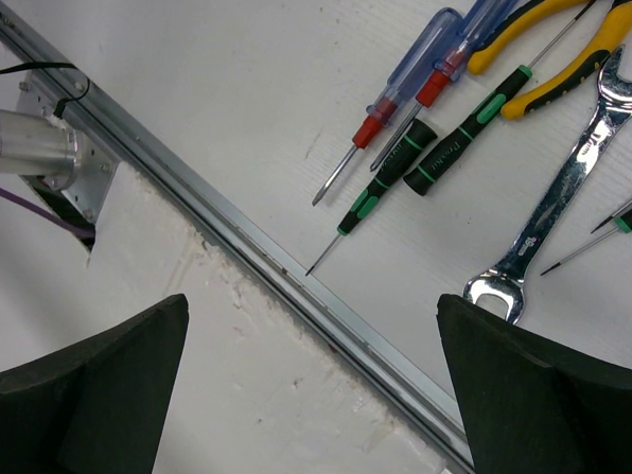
What's the range from the camera to the point at <470, 416>?
A: 3.7 cm
B: 11.7 cm
C: 6.5 cm
B
What's the range from the camera to the silver wrench at <560, 194>?
A: 24.5 cm
B: 41.1 cm
A
What's the range from the camera to the metal rail at <290, 268>?
A: 158.9 cm
B: 74.6 cm
C: 16.4 cm
D: 35.0 cm
D
What's the range from the camera to the point at <600, 260>?
A: 9.9 cm
B: 37.4 cm
C: 24.0 cm
D: 15.4 cm
C
What's the range from the camera to the point at <75, 417>?
A: 1.7 cm
B: 7.9 cm
C: 3.7 cm
D: 17.2 cm
B
